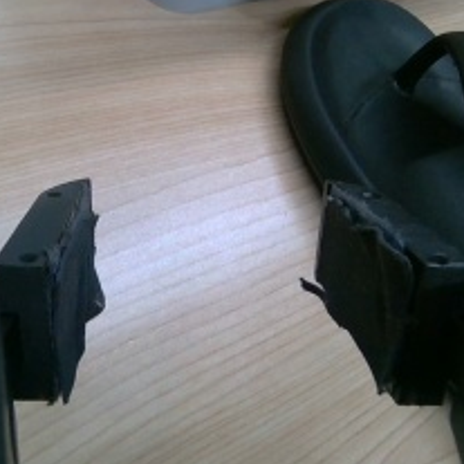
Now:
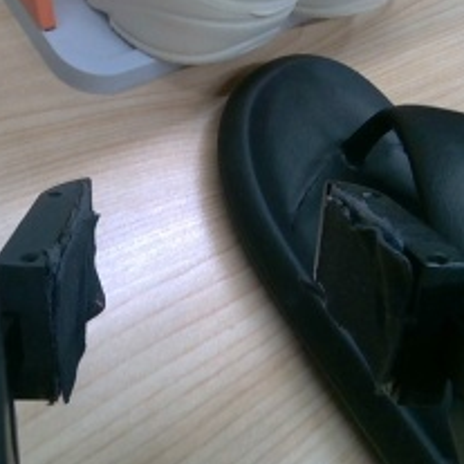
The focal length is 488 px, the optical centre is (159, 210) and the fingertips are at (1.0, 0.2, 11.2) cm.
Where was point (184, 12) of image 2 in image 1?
out of view
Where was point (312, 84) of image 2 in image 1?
[368, 19]
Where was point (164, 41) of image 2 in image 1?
out of view
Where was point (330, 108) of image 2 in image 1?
[383, 42]
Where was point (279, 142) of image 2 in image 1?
[336, 62]
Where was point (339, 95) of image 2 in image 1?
[392, 31]
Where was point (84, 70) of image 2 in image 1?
out of view
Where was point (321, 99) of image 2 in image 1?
[376, 34]
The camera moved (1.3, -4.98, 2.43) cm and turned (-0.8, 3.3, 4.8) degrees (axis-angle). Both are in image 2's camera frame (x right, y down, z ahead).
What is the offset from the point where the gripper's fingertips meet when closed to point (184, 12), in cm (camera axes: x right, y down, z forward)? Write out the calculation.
Same point in image 1: out of view, so can't triangulate
Estimated depth ≈ 19.0 cm
Right of the camera = (x - centre x) * depth / focal length = (184 - 159) * 19.0 / 488 = 1.0 cm
Down from the camera = (y - centre y) * depth / focal length = (12 - 210) * 19.0 / 488 = -7.7 cm
From the fingertips = (right, down, depth) - fingertips = (1.0, -7.7, 19.0) - (1.0, 0.2, 11.2) = (0.0, -7.9, 7.8) cm
Between the fingers? no
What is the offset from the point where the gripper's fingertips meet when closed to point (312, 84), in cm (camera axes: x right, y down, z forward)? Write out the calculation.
Same point in image 1: (368, 19)
Lens distortion: small
Without the rotation = (368, 19) rotated by (0.8, -3.3, -4.8) degrees = (320, 0)
Shift in y = 0 - 84 = -84 px
Pixels from centre = 0 - 210 = -210 px
Depth = (focal length * move down - pixels from centre * move ahead) / shift = (488 * (-4.98) - (-210) * 2.43) / (-84) = (-2430.24 - (-510.3)) / (-84) = -1919.94 / (-84) = 22.9 cm
Right of the camera = (x - centre x) * depth / focal length = (312 - 159) * 22.9 / 488 = 7.2 cm
Down from the camera = (y - centre y) * depth / focal length = (84 - 210) * 22.9 / 488 = -5.9 cm
From the fingertips = (right, down, depth) - fingertips = (7.2, -5.9, 22.9) - (1.0, 0.2, 11.2) = (6.2, -6.1, 11.7) cm
Between the fingers? no
